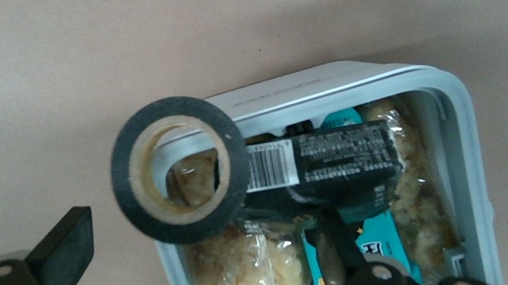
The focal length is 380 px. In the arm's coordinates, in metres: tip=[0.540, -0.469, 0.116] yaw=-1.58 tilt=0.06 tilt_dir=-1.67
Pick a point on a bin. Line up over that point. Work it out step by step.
Bin: at (462, 106)
Where the gripper would land: (204, 156)
Gap right in the picture ≈ 0.108 m
Gap up in the picture ≈ 0.053 m
Picture right, in the arm's axes = (cos(yaw), sin(yaw)) = (cos(-1.58), sin(-1.58)) = (-0.009, -1.000)
Picture up, in the arm's axes = (-sin(yaw), cos(yaw)) = (1.000, -0.009)
Move = gap right × picture right + gap up × picture up = 0.108 × (-0.009, -1.000) + 0.053 × (1.000, -0.009) = (0.052, -0.108) m
Goal = tip + move = (0.540, -0.469) + (0.052, -0.108) = (0.592, -0.577) m
Length of the move = √(0.052² + (-0.108)²) = 0.120 m
Lined up to begin with (within 0.02 m)? 0.120 ≥ 0.02, so no
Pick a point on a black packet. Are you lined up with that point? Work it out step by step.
Black packet: at (324, 158)
Where the gripper would land: (204, 156)
Gap right in the picture ≈ 0.050 m
Gap up in the picture ≈ 0.032 m
Picture right, in the arm's axes = (cos(yaw), sin(yaw)) = (cos(-1.58), sin(-1.58)) = (-0.009, -1.000)
Picture up, in the arm's axes = (-sin(yaw), cos(yaw)) = (1.000, -0.009)
Move = gap right × picture right + gap up × picture up = 0.050 × (-0.009, -1.000) + 0.032 × (1.000, -0.009) = (0.032, -0.050) m
Goal = tip + move = (0.540, -0.469) + (0.032, -0.050) = (0.572, -0.519) m
Length of the move = √(0.032² + (-0.050)²) = 0.059 m
Lined up (within 0.02 m)? 0.059 ≥ 0.02, so no
